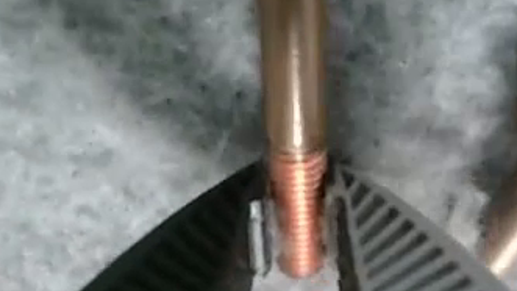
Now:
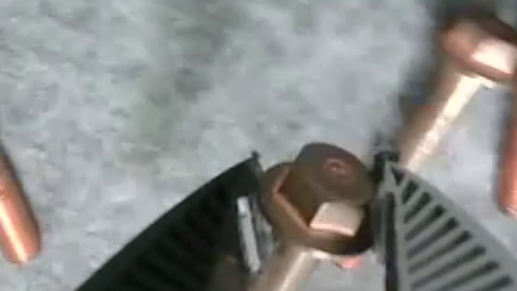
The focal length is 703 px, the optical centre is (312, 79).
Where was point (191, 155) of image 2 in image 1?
hidden
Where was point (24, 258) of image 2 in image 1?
out of view
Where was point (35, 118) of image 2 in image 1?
out of view
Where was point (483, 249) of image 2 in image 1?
on the gripper
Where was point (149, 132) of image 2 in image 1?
[124, 235]
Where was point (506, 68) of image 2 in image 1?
out of view
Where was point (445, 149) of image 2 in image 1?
out of view
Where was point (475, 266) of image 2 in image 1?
on the gripper
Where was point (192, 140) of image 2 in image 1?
hidden
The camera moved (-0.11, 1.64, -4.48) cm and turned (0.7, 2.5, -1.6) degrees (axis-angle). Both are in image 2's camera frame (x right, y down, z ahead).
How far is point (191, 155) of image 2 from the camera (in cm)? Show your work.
In image 1: hidden, so can't triangulate
Depth: about 17.6 cm
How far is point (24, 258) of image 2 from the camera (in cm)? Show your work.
In image 1: out of view, so can't triangulate
Depth: about 18.3 cm
